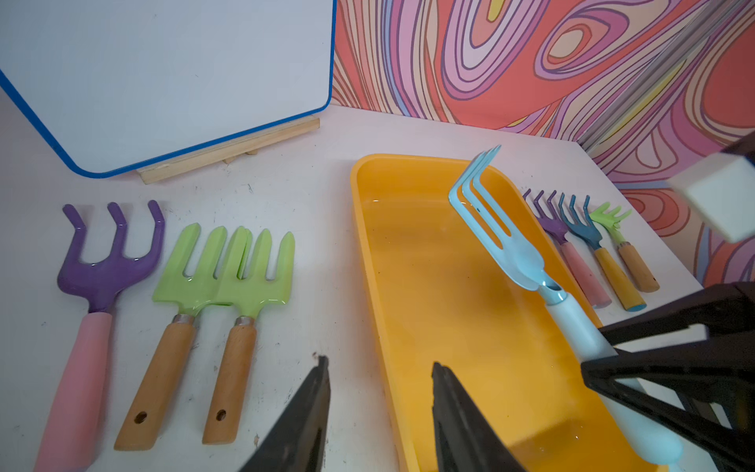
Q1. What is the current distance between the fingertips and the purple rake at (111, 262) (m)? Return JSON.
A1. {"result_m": 0.296}

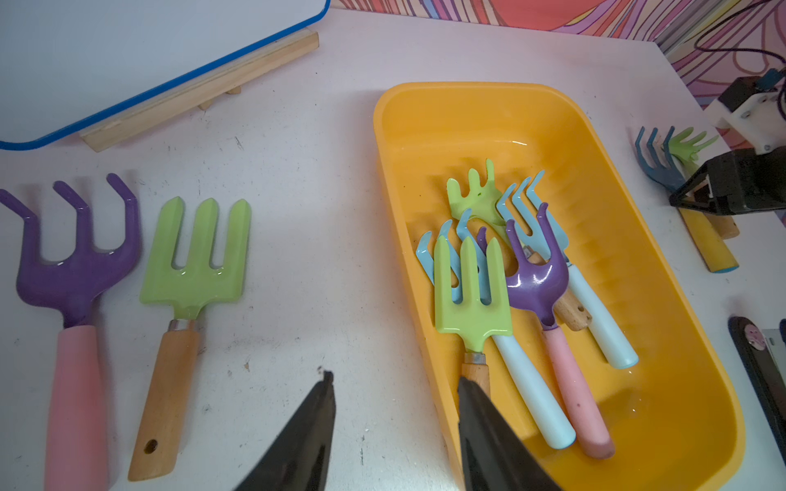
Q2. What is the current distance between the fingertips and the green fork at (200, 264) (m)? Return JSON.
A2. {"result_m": 0.207}

